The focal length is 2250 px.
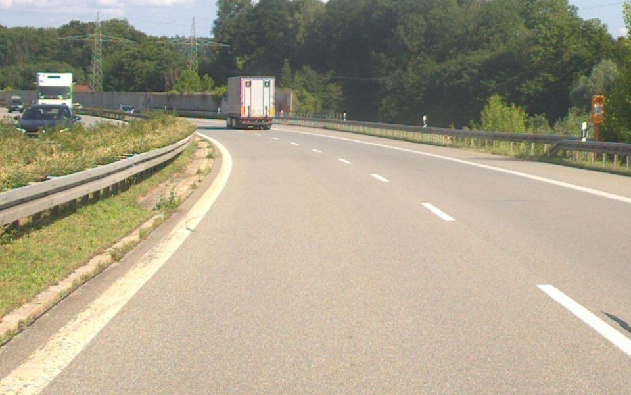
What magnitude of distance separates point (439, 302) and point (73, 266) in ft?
12.1

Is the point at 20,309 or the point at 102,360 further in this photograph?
the point at 20,309

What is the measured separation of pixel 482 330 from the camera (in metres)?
15.6

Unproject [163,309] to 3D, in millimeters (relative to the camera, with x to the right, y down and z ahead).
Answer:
(-1167, 848, 17369)

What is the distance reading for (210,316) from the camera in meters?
16.7

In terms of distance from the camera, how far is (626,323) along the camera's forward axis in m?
16.2

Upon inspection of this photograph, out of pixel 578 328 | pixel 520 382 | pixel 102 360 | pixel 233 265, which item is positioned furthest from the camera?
pixel 233 265

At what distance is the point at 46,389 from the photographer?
40.5ft

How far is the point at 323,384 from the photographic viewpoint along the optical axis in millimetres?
12527

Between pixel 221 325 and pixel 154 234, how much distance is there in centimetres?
1024

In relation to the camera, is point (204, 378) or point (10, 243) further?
point (10, 243)

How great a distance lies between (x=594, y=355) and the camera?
14064 millimetres

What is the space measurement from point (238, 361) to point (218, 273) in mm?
7216

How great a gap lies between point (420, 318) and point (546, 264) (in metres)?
5.79

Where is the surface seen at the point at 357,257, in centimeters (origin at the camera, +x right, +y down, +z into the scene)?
(43, 62, 2336)

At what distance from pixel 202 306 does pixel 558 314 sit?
276cm

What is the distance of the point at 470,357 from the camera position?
45.8ft

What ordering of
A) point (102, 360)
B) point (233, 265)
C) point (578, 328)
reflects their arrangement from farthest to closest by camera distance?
point (233, 265) → point (578, 328) → point (102, 360)

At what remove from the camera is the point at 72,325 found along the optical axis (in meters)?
16.1

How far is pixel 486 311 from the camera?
17251 millimetres

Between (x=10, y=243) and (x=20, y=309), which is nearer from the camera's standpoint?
(x=20, y=309)

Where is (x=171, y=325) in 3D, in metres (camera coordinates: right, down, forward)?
(-1.03, 0.91, 16.14)

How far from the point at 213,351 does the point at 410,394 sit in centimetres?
255
